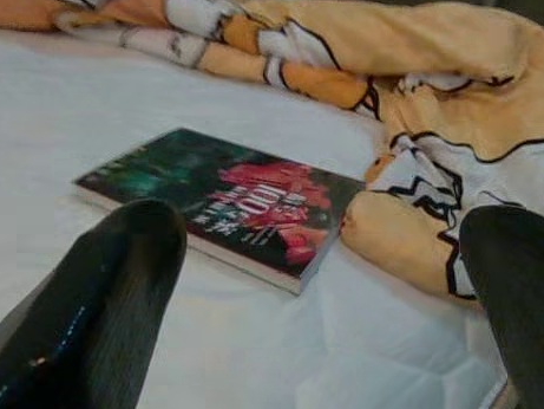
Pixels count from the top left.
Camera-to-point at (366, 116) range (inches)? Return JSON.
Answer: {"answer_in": 22.2}
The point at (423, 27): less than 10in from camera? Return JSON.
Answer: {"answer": false}
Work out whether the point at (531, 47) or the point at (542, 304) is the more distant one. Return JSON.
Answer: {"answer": "point at (531, 47)"}
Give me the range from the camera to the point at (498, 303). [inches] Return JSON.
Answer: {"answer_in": 3.5}
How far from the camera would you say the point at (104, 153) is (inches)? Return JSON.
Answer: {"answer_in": 17.4}
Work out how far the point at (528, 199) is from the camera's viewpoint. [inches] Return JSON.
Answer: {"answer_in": 15.6}
